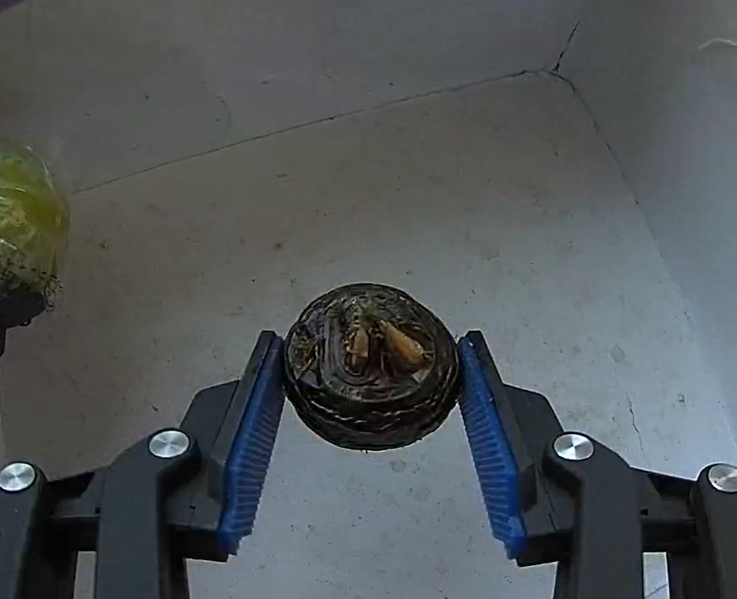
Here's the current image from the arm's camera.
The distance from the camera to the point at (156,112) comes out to 7.1 in.
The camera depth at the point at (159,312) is 7.5 in.
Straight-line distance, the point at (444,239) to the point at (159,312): 4.5 in.
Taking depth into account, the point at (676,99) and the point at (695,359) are 4.1 in apart.
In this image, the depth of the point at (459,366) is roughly 4.5 in.
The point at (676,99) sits 6.4 in from the camera.
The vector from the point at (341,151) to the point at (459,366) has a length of 5.1 in.
